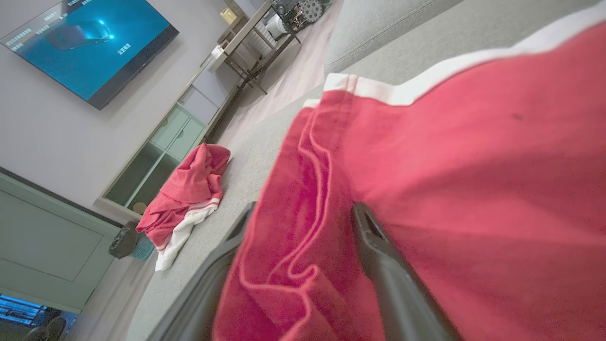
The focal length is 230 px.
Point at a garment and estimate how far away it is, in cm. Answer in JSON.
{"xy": [190, 194], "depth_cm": 32.8}
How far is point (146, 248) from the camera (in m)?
1.72
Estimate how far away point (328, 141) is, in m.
0.12
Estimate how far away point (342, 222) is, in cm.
10.0
